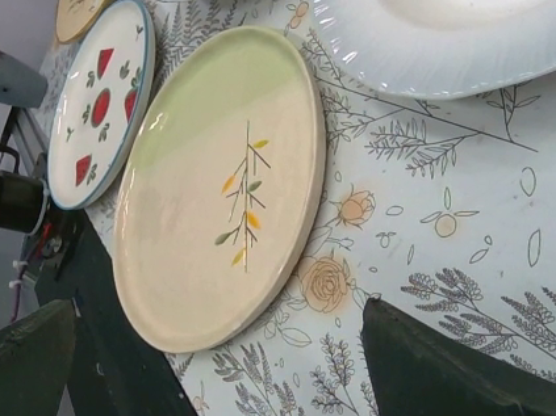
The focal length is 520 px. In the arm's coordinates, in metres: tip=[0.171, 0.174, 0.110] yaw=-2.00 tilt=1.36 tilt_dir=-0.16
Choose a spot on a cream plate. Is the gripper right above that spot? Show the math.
Cream plate: at (220, 189)
Going straight down, the gripper lands at: (409, 347)
Error right in the picture ≈ -0.108 m
Error up in the picture ≈ 0.109 m
Picture right, in the arm's axes = (cos(yaw), sin(yaw)) = (cos(-2.00), sin(-2.00)) = (-0.416, -0.909)
Picture up, in the arm's axes = (-sin(yaw), cos(yaw)) = (0.909, -0.416)
Move = error right × picture right + error up × picture up = -0.108 × (-0.416, -0.909) + 0.109 × (0.909, -0.416) = (0.144, 0.053) m
Target = tip + move = (0.171, 0.174) + (0.144, 0.053) = (0.315, 0.227) m
Distance to move = √(0.144² + 0.053²) = 0.153 m
Lined up (within 0.02 m)? 0.153 ≥ 0.02, so no
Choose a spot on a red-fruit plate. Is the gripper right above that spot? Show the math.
Red-fruit plate: at (104, 100)
Going straight down, the gripper lands at: (409, 347)
Error right in the picture ≈ -0.282 m
Error up in the picture ≈ 0.271 m
Picture right, in the arm's axes = (cos(yaw), sin(yaw)) = (cos(-2.00), sin(-2.00)) = (-0.416, -0.909)
Picture up, in the arm's axes = (-sin(yaw), cos(yaw)) = (0.909, -0.416)
Move = error right × picture right + error up × picture up = -0.282 × (-0.416, -0.909) + 0.271 × (0.909, -0.416) = (0.364, 0.144) m
Target = tip + move = (0.171, 0.174) + (0.364, 0.144) = (0.535, 0.318) m
Distance to move = √(0.364² + 0.144²) = 0.391 m
Lined up (within 0.02 m)? 0.391 ≥ 0.02, so no
